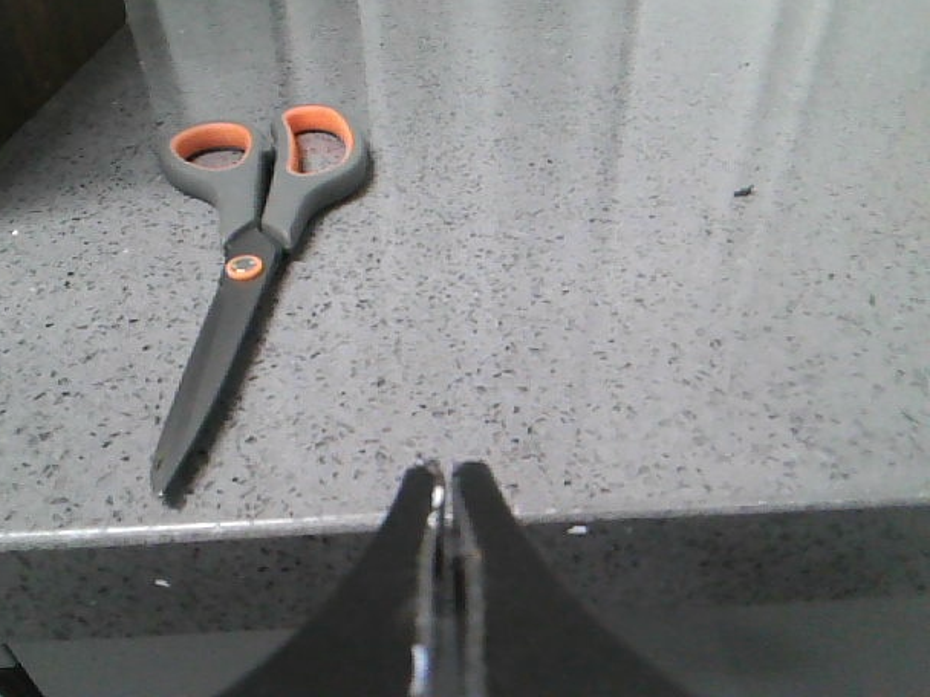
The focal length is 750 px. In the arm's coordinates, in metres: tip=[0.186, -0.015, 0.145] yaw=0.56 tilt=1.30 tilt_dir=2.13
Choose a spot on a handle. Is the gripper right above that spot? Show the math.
Handle: at (231, 188)
Spot straight below the gripper: (460, 647)
Error right in the picture ≈ -0.073 m
Error up in the picture ≈ 0.162 m
Picture right, in the arm's axes = (cos(yaw), sin(yaw)) = (cos(0.56), sin(0.56)) = (0.847, 0.531)
Picture up, in the arm's axes = (-sin(yaw), cos(yaw)) = (-0.531, 0.847)
Move = error right * picture right + error up * picture up = -0.073 * (0.847, 0.531) + 0.162 * (-0.531, 0.847) = (-0.148, 0.098) m
Target = tip + move = (0.186, -0.015) + (-0.148, 0.098) = (0.038, 0.083) m
Distance to move = sqrt((-0.148)^2 + 0.098^2) = 0.178 m
Lined up (within 0.02 m)? 0.178 >= 0.02, so no
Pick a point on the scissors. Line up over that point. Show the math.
Scissors: at (265, 196)
Spot straight below the gripper: (460, 647)
Error right in the picture ≈ -0.062 m
Error up in the picture ≈ 0.164 m
Picture right, in the arm's axes = (cos(yaw), sin(yaw)) = (cos(0.56), sin(0.56)) = (0.847, 0.531)
Picture up, in the arm's axes = (-sin(yaw), cos(yaw)) = (-0.531, 0.847)
Move = error right * picture right + error up * picture up = -0.062 * (0.847, 0.531) + 0.164 * (-0.531, 0.847) = (-0.140, 0.106) m
Target = tip + move = (0.186, -0.015) + (-0.140, 0.106) = (0.046, 0.091) m
Distance to move = sqrt((-0.140)^2 + 0.106^2) = 0.176 m
Lined up to begin with (within 0.02 m)? 0.176 >= 0.02, so no
